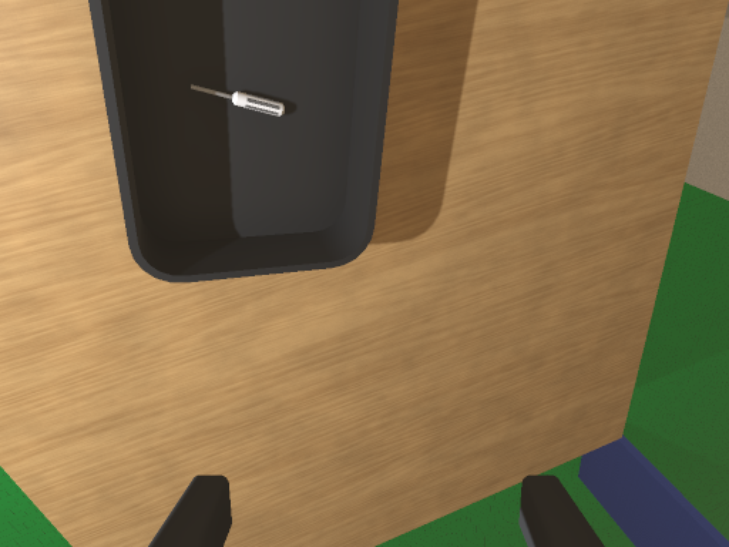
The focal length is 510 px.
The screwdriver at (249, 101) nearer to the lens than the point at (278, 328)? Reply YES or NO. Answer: YES
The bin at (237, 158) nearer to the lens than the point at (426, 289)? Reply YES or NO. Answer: YES
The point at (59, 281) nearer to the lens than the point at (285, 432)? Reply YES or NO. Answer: YES
